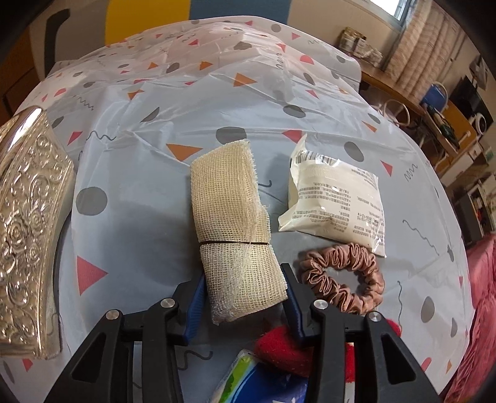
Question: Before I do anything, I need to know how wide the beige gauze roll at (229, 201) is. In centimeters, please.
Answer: Best guess: 4 cm.

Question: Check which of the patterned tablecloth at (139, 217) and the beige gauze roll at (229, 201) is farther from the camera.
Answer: the patterned tablecloth

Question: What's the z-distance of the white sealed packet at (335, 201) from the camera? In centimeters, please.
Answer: Around 12 cm.

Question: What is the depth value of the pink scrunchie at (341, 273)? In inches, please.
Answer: About 5 in.

